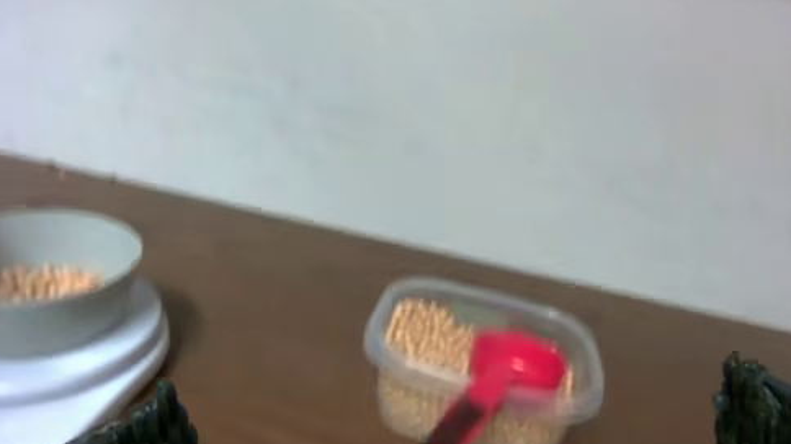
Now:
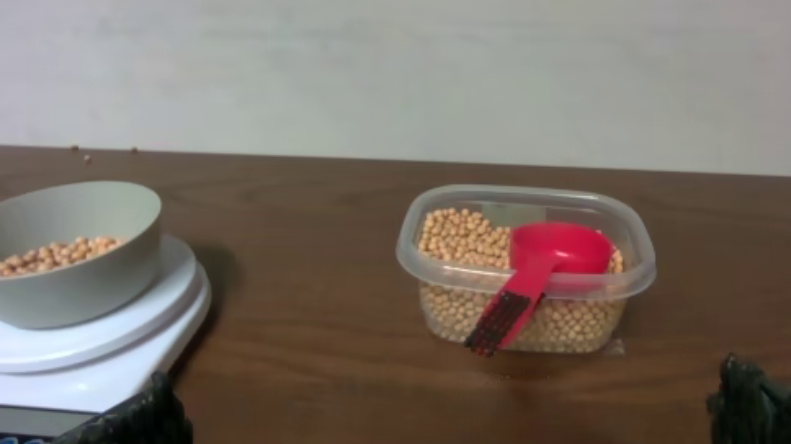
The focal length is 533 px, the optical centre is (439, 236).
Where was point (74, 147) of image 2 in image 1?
[50, 161]
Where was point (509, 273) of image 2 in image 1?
[467, 379]
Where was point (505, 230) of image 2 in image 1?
[468, 331]
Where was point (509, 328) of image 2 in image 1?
[462, 438]
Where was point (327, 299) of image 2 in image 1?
[284, 369]
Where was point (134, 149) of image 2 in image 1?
[114, 174]
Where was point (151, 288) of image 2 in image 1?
[111, 330]
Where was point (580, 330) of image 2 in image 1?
out of view
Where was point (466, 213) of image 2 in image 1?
[434, 306]
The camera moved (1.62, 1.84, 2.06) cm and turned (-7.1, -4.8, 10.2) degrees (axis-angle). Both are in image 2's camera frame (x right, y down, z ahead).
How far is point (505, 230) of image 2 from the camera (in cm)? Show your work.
Same point in image 1: (468, 331)
Lens distortion: small
Corrected for the turn = (468, 331) rotated by (7.1, 4.8, -10.2) degrees = (523, 254)
Disparity in y = 254 − 230 = 24 px
Pixels from centre = 254 − 236 = 18 px
Depth = (focal length × move down − pixels from centre × move ahead) / disparity = (533 × 1.84 − 18 × 2.06) / 24 = (980.72 − 37.08) / 24 = 943.64 / 24 = 39.3 cm
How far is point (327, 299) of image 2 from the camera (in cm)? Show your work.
Same point in image 1: (284, 369)
Lens distortion: small
Corrected for the turn = (284, 369) rotated by (7.1, 4.8, -10.2) degrees = (353, 319)
Disparity in x = 353 − 327 = 26 px
Pixels from centre = 353 − 439 = -86 px
Depth = (focal length × move right − pixels from centre × move ahead) / disparity = (533 × 1.62 − (-86) × 2.06) / 26 = (863.46 − (-177.16)) / 26 = 1040.62 / 26 = 40.0 cm
